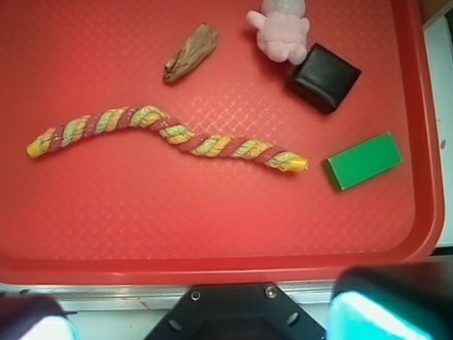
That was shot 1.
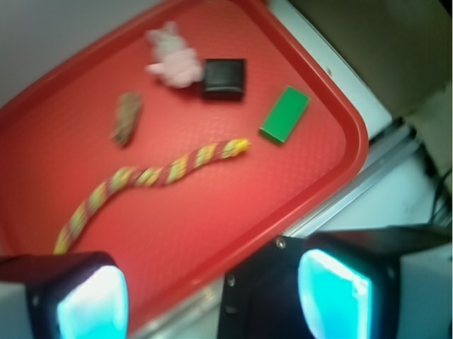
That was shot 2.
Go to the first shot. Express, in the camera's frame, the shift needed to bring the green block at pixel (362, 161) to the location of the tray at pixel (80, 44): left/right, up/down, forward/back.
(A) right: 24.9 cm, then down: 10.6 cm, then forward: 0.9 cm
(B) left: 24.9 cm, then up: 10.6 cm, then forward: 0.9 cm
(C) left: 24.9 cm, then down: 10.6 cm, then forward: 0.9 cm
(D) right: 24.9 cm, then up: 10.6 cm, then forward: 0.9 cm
(B) left: 24.9 cm, then up: 10.6 cm, then forward: 0.9 cm
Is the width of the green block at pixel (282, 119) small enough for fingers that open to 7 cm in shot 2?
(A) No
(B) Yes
(B) Yes
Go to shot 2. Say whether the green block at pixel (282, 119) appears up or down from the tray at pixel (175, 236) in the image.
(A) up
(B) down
(A) up
